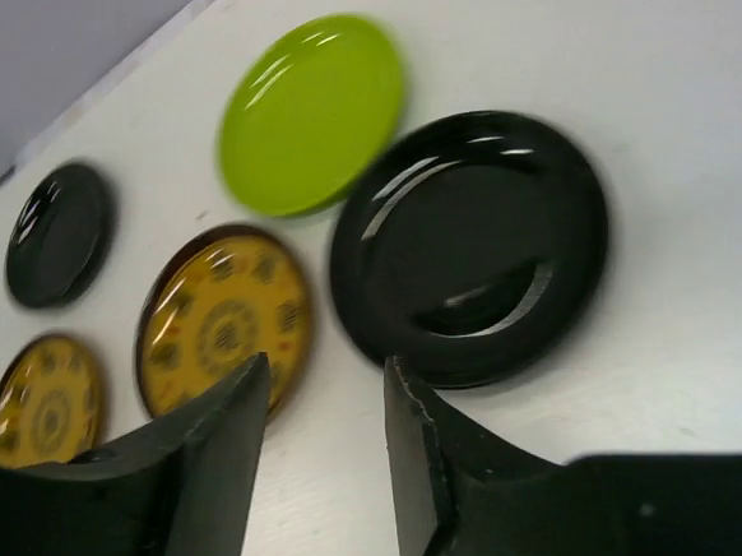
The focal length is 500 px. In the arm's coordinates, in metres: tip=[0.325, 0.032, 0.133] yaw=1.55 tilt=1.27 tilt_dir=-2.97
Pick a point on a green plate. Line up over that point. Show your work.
Green plate: at (314, 111)
Spot straight below the gripper: (462, 414)
Gap right in the picture ≈ -0.085 m
Gap up in the picture ≈ 0.211 m
Picture right, in the arm's axes = (cos(yaw), sin(yaw)) = (cos(1.55), sin(1.55)) = (0.021, 1.000)
Picture up, in the arm's axes = (-sin(yaw), cos(yaw)) = (-1.000, 0.021)
Move = gap right × picture right + gap up × picture up = -0.085 × (0.021, 1.000) + 0.211 × (-1.000, 0.021) = (-0.213, -0.081) m
New position = tip + move = (0.325, 0.032) + (-0.213, -0.081) = (0.112, -0.049) m
Distance to move = √((-0.213)² + (-0.081)²) = 0.228 m
Lined up already (within 0.02 m)? 0.228 ≥ 0.02, so no
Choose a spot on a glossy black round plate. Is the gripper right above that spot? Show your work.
Glossy black round plate: at (469, 241)
Spot straight below the gripper: (462, 414)
Gap right in the picture ≈ 0.013 m
Gap up in the picture ≈ 0.088 m
Picture right, in the arm's axes = (cos(yaw), sin(yaw)) = (cos(1.55), sin(1.55)) = (0.021, 1.000)
Picture up, in the arm's axes = (-sin(yaw), cos(yaw)) = (-1.000, 0.021)
Move = gap right × picture right + gap up × picture up = 0.013 × (0.021, 1.000) + 0.088 × (-1.000, 0.021) = (-0.088, 0.015) m
New position = tip + move = (0.325, 0.032) + (-0.088, 0.015) = (0.237, 0.047) m
Distance to move = √((-0.088)² + 0.015²) = 0.089 m
Lined up (within 0.02 m)? 0.089 ≥ 0.02, so no
